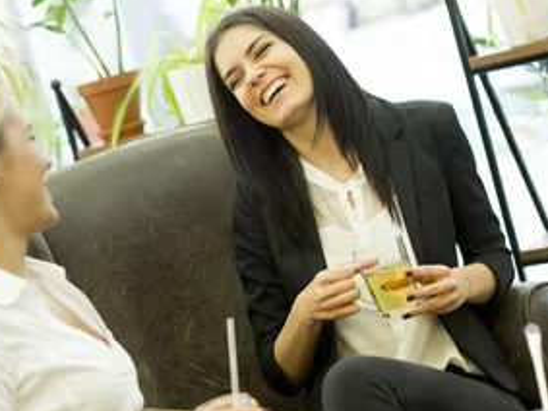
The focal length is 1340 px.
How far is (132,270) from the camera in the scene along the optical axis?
2.72 m

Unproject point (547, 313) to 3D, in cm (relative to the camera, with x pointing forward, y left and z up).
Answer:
(245, -49, -20)

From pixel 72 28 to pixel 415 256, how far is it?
83.7 inches

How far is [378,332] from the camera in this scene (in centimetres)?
249

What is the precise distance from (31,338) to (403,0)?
7.38ft

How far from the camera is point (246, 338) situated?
8.98 feet

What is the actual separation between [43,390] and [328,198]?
92 centimetres

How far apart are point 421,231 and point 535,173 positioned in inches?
54.2

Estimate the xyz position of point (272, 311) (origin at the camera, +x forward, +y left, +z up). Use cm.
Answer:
(257, 0, -20)

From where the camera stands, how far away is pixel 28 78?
395 cm

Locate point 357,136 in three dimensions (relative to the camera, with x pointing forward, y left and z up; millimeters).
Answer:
(2540, -157, 130)

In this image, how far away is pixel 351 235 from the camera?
8.32ft

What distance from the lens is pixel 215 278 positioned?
108 inches

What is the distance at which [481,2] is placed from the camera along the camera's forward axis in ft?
12.0

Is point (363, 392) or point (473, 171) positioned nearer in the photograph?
point (363, 392)

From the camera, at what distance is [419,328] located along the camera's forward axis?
2468mm

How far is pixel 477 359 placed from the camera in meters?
2.43

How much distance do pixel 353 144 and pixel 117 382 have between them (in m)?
0.86

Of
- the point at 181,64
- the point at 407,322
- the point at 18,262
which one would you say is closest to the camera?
the point at 18,262

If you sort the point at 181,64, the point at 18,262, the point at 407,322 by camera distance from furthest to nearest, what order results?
the point at 181,64
the point at 407,322
the point at 18,262

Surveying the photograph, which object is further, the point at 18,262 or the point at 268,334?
the point at 268,334

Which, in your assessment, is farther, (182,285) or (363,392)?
(182,285)

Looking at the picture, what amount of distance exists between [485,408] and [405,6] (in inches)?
70.4
